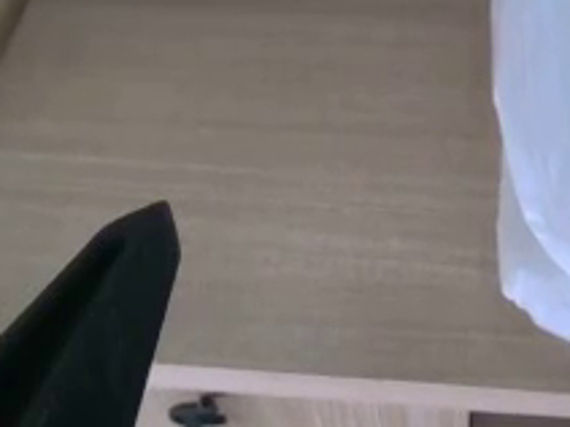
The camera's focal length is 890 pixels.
### Has point (x=306, y=422) got more than 32 in of space between it and the camera?
No

### How far away does point (x=228, y=12) sit from the point where this was shot? Answer in a sentence.
From the viewpoint of this photo, point (x=228, y=12) is 24.7 in away.

### Depth check: is point (x=201, y=85) in front of point (x=155, y=290) from the camera's point of view?
No

### Which one is closer to the lens, point (x=141, y=12) or point (x=312, y=328), in this image? Answer in a sentence.
Comparing how far point (x=141, y=12) and point (x=312, y=328) are from the camera, the nearer is point (x=312, y=328).

### What's the distance to point (x=309, y=317) from the camera position? Answer in a sentence.
Point (x=309, y=317) is at a depth of 18.5 in.

### How far apart, point to point, are point (x=312, y=328) and point (x=155, y=290)? Answer in a sentence.
The estimated distance from point (x=155, y=290) to point (x=312, y=328) is 13.6 in.

